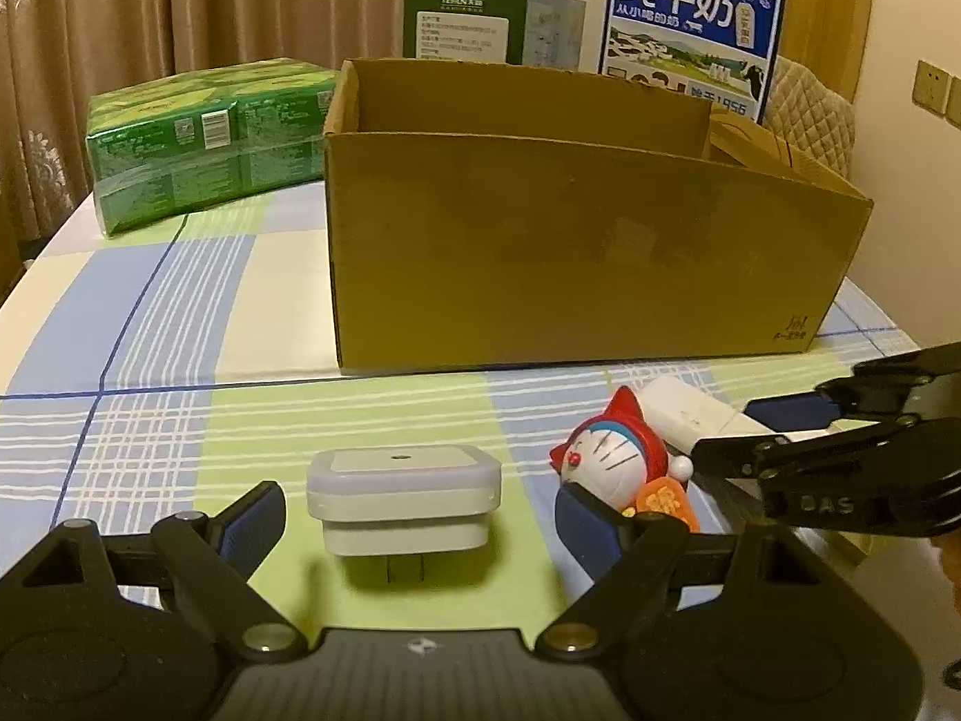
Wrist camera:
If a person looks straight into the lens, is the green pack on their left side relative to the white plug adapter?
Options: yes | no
no
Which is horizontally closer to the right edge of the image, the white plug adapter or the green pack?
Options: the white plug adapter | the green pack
the white plug adapter
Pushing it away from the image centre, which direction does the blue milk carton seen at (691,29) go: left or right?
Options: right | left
right
